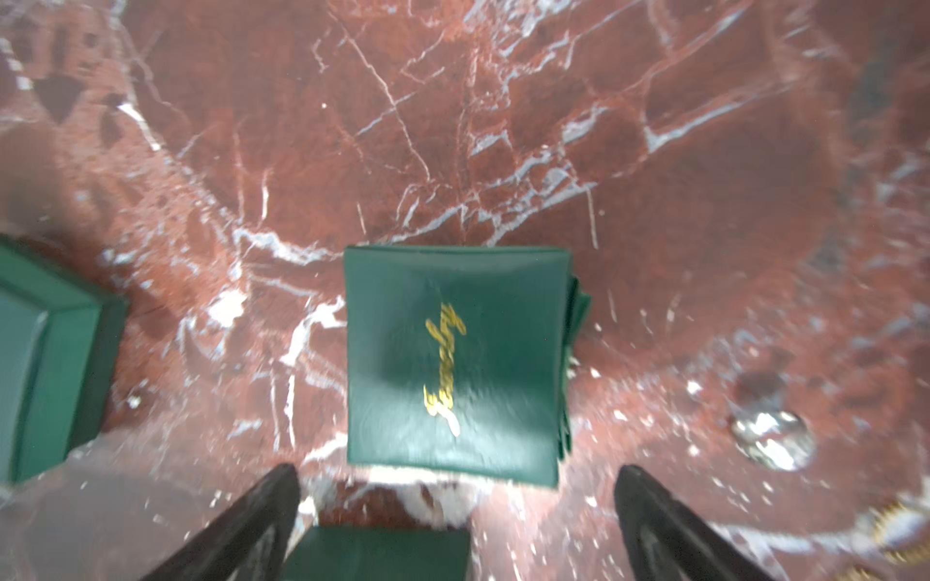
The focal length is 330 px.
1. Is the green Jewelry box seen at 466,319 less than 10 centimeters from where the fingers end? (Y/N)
Y
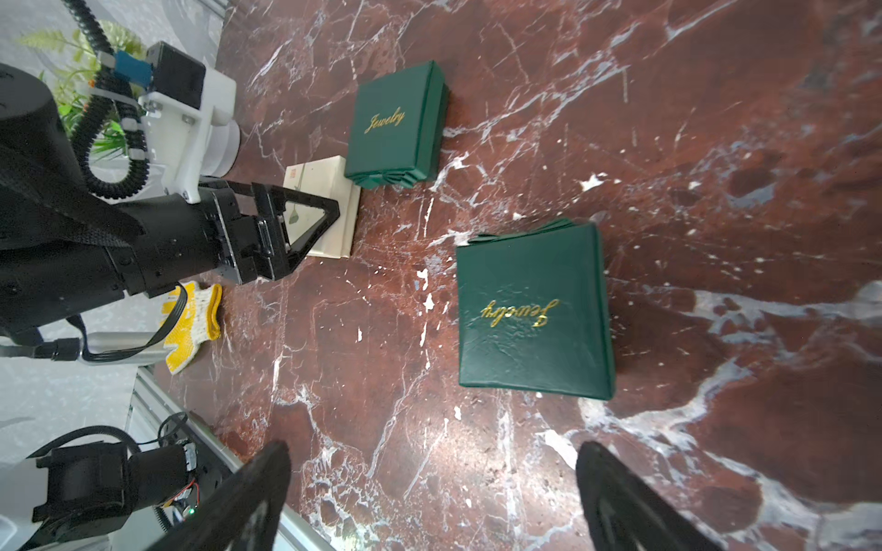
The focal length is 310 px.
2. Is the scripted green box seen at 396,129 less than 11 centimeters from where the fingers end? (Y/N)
N
